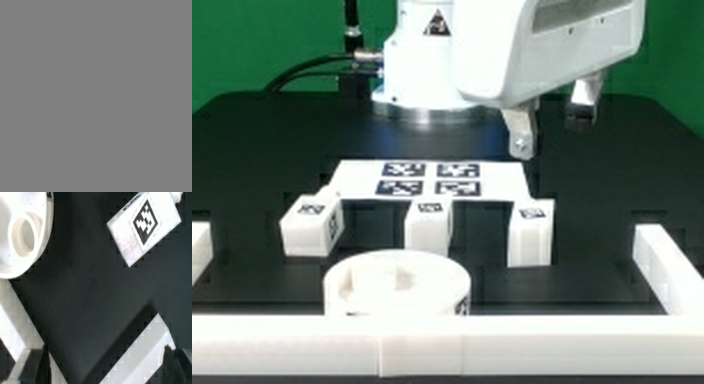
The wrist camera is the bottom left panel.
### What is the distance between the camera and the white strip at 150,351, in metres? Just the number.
0.184

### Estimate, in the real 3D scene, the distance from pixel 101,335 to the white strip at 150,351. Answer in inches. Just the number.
2.8

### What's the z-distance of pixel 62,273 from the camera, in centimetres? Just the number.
19.1

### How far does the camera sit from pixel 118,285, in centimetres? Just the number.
19.7

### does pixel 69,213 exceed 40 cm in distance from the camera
no

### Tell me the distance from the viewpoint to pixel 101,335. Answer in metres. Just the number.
0.210

